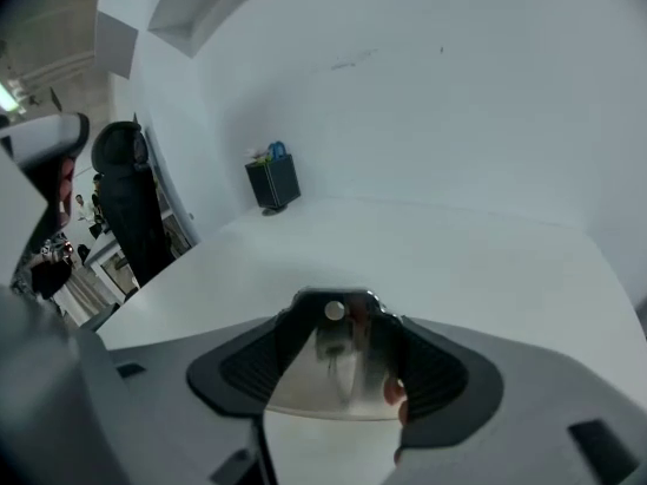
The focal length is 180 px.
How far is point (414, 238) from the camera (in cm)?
27.1
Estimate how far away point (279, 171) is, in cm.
40.4
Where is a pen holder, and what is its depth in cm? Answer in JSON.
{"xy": [274, 181], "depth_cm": 39.4}
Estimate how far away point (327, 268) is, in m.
0.252
